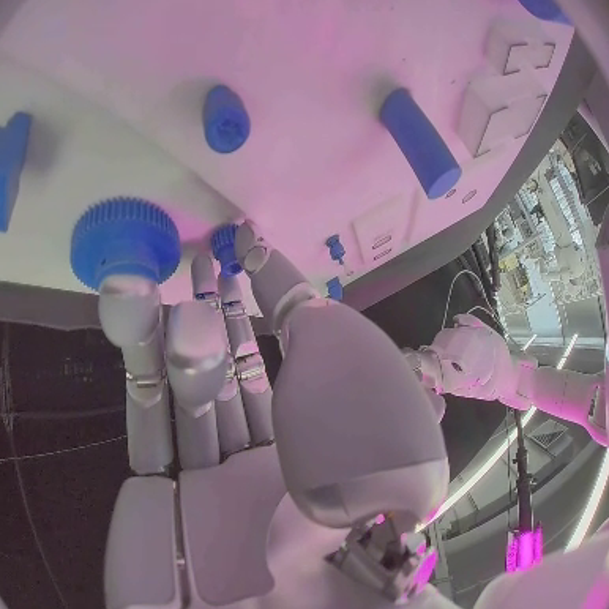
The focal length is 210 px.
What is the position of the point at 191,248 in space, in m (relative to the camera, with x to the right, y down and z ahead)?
(-0.073, -0.030, 0.125)

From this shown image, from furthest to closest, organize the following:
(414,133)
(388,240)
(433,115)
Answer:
(388,240), (433,115), (414,133)

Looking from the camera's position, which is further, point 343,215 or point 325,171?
point 343,215

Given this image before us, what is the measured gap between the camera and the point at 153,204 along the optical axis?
0.084 metres

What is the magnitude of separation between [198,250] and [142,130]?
8.6 cm

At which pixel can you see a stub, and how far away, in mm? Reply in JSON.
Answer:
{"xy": [226, 117], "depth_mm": 47}

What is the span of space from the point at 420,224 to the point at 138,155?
0.894 feet

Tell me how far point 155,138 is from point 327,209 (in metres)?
0.122

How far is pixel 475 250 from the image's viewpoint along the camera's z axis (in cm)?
67.9

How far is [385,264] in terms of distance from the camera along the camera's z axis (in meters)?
0.346

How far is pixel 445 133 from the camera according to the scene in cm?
11.4

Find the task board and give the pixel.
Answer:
[313, 51]

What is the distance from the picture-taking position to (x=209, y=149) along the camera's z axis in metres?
0.067

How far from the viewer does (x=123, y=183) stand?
0.066 metres

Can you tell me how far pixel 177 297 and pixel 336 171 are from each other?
0.506 feet

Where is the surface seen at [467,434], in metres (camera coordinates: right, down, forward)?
(1.051, 0.638, 1.026)

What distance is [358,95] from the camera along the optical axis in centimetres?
7.0

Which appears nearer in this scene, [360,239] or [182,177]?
[182,177]

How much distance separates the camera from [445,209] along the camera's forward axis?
8.50 inches

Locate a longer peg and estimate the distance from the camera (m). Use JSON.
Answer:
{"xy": [422, 144], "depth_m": 0.068}

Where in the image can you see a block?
(0, 169)
